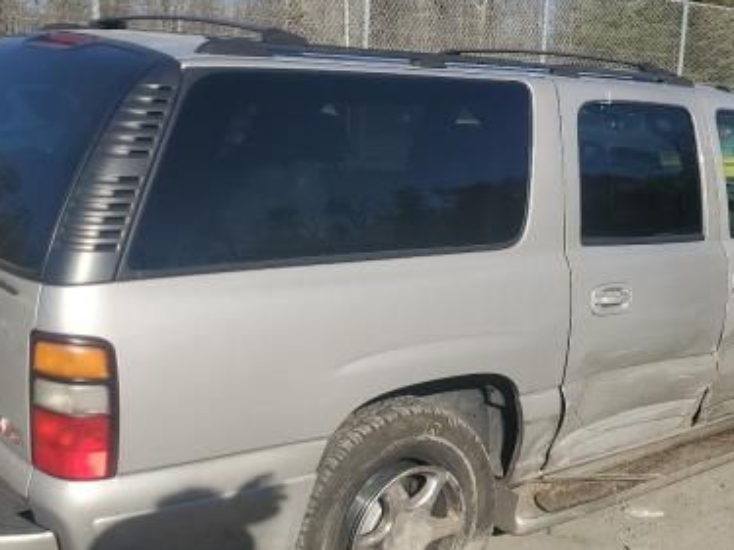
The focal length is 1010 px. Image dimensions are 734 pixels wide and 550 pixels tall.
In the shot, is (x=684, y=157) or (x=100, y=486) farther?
(x=684, y=157)

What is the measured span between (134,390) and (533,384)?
57.7 inches

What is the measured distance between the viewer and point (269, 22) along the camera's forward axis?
8.75m

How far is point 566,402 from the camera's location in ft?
11.7

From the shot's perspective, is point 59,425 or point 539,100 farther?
point 539,100

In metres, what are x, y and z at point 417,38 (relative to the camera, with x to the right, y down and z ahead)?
(0.48, -2.24, 9.63)

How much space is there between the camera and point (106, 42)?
290cm

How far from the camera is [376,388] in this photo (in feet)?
9.70

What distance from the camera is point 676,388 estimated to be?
4008 mm

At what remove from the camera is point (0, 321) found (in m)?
2.60

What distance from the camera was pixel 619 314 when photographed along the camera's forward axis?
363cm

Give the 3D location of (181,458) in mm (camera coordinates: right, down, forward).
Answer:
(-478, 474, 2603)

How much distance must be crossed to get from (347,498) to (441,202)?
3.12ft

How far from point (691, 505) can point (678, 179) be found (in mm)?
1491

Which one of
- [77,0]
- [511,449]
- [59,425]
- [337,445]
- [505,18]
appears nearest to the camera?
[59,425]

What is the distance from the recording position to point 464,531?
3.41 meters

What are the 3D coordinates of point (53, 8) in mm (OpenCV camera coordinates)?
(-2178, -1851, 7077)

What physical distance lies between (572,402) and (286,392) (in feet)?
4.13

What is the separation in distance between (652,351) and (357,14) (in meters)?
5.75

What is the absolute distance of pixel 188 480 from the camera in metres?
2.62

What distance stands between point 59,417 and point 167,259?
1.54ft

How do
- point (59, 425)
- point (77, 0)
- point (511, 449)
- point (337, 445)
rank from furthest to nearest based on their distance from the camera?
point (77, 0) → point (511, 449) → point (337, 445) → point (59, 425)

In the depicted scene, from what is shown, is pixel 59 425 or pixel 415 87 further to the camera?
pixel 415 87
